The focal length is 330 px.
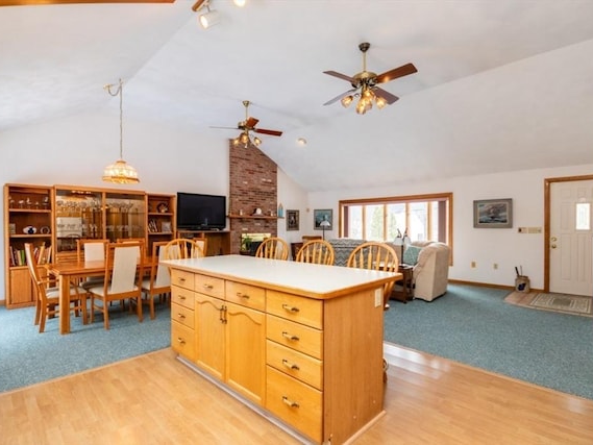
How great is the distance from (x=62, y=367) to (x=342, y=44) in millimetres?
4132

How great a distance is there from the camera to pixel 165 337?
11.4 ft

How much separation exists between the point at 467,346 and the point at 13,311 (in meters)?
5.78

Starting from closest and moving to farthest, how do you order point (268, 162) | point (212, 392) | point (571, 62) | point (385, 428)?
point (385, 428)
point (212, 392)
point (571, 62)
point (268, 162)

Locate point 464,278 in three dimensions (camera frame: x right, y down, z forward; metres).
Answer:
(3.44, 1.16, 6.80)

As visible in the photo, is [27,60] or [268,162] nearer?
[27,60]

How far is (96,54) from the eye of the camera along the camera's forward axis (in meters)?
3.11

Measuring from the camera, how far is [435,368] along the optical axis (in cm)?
280

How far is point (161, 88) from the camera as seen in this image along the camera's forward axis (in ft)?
15.6

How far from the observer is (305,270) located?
237cm

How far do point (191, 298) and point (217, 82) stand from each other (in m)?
3.24

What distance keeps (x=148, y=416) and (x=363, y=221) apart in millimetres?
7428

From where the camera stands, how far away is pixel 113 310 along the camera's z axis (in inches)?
180

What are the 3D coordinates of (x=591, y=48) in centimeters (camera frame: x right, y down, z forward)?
(325, -192, 369)

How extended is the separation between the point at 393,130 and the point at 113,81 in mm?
4590

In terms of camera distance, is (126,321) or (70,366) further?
(126,321)

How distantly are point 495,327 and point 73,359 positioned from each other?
4.49m

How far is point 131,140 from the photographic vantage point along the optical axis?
6.02m

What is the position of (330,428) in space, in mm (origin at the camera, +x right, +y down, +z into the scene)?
(180, 1091, 1725)

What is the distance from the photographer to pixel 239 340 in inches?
84.3

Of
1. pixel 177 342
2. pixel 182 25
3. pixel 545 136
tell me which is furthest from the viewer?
pixel 545 136

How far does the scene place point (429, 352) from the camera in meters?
3.13
